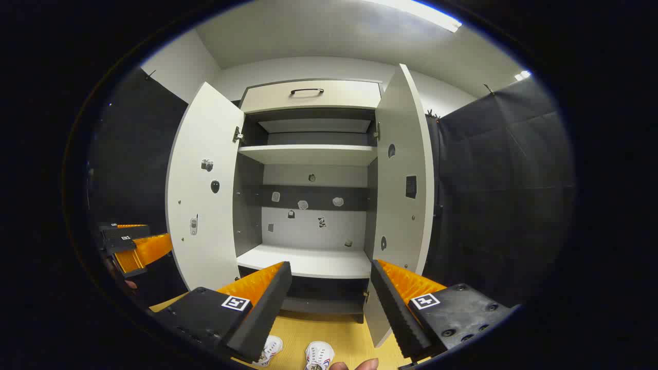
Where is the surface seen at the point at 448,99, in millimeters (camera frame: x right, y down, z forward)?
(1252, -1072, 1146)

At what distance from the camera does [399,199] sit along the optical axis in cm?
32.3

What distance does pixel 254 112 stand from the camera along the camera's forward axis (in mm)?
476

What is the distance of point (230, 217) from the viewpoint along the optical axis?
17.34 inches

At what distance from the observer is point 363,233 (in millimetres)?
727

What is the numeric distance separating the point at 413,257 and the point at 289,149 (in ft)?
1.531

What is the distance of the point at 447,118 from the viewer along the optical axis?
3.254 feet

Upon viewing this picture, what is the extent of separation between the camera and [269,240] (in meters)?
0.733

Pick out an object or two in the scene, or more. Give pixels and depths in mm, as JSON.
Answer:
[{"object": "white shoe cabinet", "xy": [308, 154], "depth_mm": 556}]

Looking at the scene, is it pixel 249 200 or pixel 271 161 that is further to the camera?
pixel 271 161

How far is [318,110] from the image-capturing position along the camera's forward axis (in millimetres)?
503

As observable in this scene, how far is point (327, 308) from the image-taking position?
46.2 cm

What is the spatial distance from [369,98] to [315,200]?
0.532 metres

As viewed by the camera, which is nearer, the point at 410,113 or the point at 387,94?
the point at 410,113

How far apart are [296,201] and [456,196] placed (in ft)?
3.482

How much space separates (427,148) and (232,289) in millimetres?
306

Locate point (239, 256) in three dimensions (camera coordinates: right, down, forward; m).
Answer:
(-0.348, 0.293, 0.517)

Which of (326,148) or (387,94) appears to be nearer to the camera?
(387,94)
